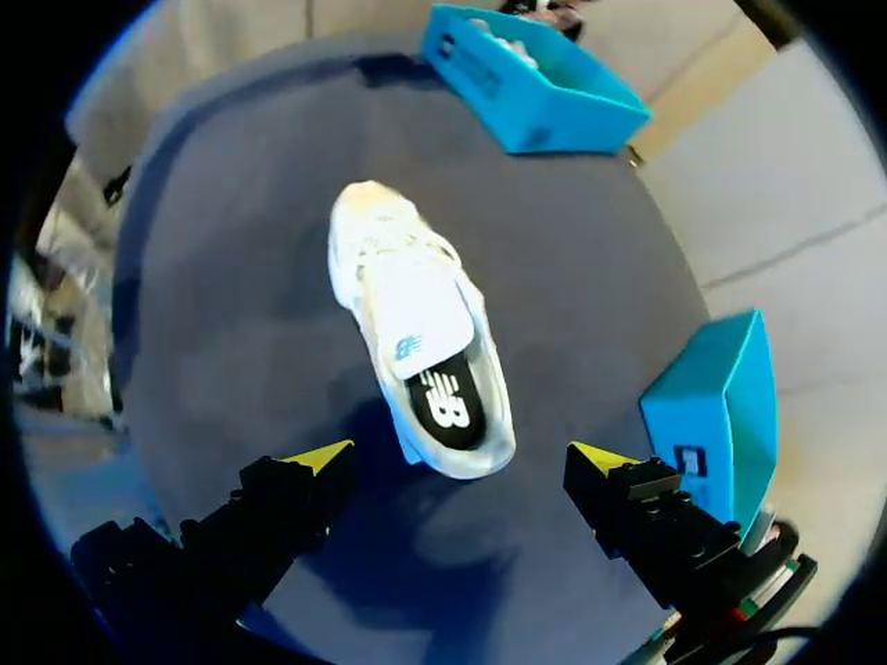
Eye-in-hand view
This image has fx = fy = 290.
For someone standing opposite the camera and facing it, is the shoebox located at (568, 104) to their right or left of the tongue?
left
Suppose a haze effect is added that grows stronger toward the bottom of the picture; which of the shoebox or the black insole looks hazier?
the black insole
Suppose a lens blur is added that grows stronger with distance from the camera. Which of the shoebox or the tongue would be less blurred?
the tongue
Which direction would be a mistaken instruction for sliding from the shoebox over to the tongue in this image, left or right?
right
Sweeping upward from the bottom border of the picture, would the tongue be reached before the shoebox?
yes
